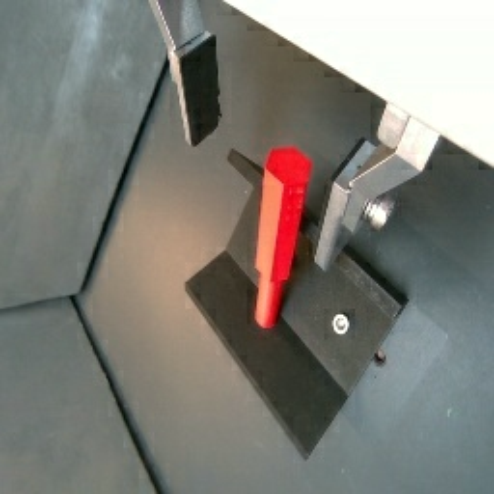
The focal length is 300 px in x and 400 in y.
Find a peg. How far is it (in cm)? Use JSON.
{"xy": [280, 236], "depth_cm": 15.0}
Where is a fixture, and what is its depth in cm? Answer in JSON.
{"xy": [309, 348], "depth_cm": 20.2}
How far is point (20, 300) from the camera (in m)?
0.351
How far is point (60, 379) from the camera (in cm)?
32.1
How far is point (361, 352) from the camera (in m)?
0.184
